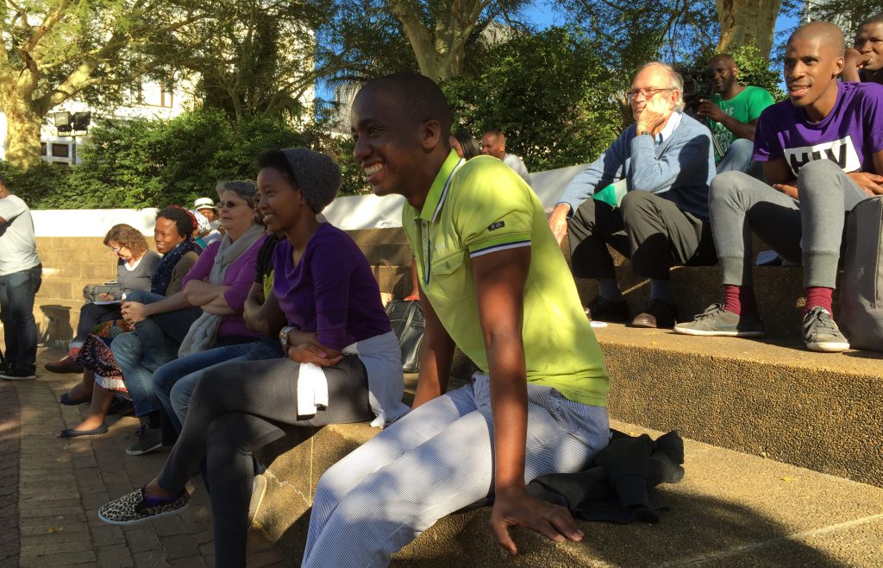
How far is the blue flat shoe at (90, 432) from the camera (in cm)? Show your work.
Edge pixels: (59, 434), (108, 429)
Real span across the view ~ 35.1 cm
Span in pixels = sqrt((108 - 59)**2 + (434 - 429)**2) = 49 px
Focal length ~ 820 px
Depth = focal length * real span / span in pixels = 820 * 35.1 / 49 = 587.4 cm
